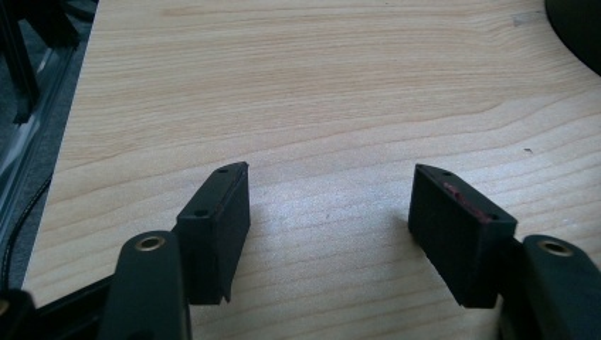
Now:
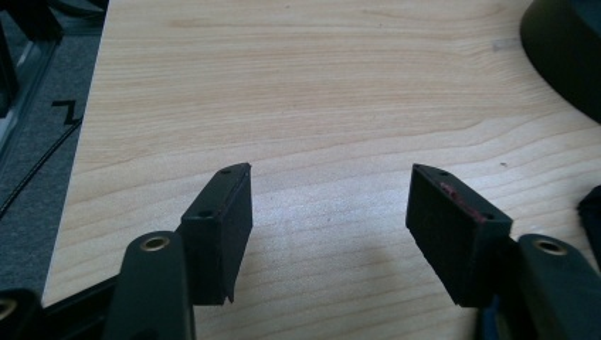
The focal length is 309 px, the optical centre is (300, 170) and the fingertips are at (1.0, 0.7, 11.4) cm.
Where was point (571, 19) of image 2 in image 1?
out of view
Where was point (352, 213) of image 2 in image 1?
[354, 208]
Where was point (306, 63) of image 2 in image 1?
[305, 47]
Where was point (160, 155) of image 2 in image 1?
[148, 149]
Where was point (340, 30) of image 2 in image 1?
[342, 11]
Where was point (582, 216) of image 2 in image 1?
out of view
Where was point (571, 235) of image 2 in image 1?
out of view
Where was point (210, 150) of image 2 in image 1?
[200, 143]
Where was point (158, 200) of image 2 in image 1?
[143, 197]
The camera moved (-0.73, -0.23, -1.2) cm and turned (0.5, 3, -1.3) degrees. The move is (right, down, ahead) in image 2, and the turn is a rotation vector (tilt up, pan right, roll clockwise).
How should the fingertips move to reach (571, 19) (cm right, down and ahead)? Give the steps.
Same point in image 1: out of view, so can't triangulate
Estimated depth: about 15.3 cm
Right of the camera = (x - centre x) * depth / focal length = (571 - 300) * 15.3 / 309 = 13.4 cm
Down from the camera = (y - centre y) * depth / focal length = (19 - 170) * 15.3 / 309 = -7.5 cm
Offset = (right, down, depth) - fingertips = (13.4, -7.5, 15.3) - (1.0, 0.7, 11.4) = (12.4, -8.2, 3.9) cm
Between the fingers? no
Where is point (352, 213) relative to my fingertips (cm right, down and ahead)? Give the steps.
Same point in image 1: (354, 208)
Lens distortion: small
Corrected for the turn = (354, 208) rotated by (-0.5, -3, 1.3) degrees = (337, 211)
Disparity in x = 337 - 352 = -15 px
Pixels from centre = 337 - 300 = 37 px
Depth = (focal length * move right - pixels from centre * move ahead) / disparity = (309 * (-0.73) - 37 * (-1.2)) / (-15) = (-225.57 - (-44.4)) / (-15) = -181.17 / (-15) = 12.1 cm
Right of the camera = (x - centre x) * depth / focal length = (352 - 300) * 12.1 / 309 = 2.0 cm
Down from the camera = (y - centre y) * depth / focal length = (213 - 170) * 12.1 / 309 = 1.7 cm
Offset = (right, down, depth) - fingertips = (2.0, 1.7, 12.1) - (1.0, 0.7, 11.4) = (1.0, 1.0, 0.7) cm
Between the fingers? maybe
